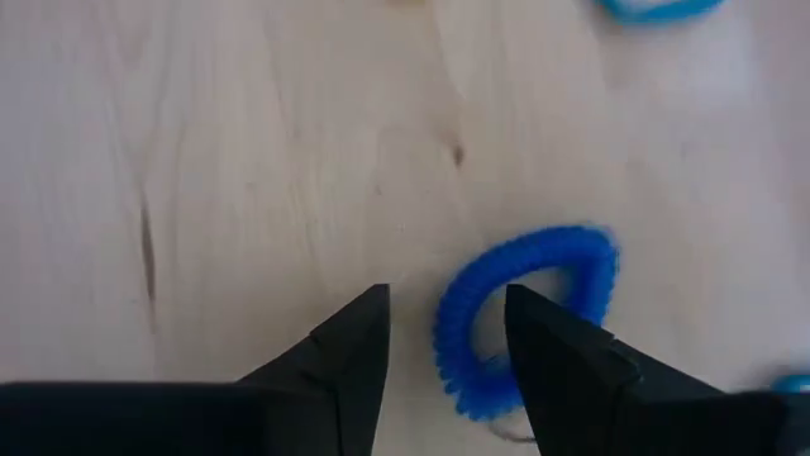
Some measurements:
Needed: the hand-frame displacement taking the fingertips to the blue coil at (x=577, y=248).
Options: 0.035 metres to the right, 0.014 metres up, 0.005 metres forward | 0.035 metres to the left, 0.014 metres up, 0.005 metres forward
=> 0.035 metres to the right, 0.014 metres up, 0.005 metres forward
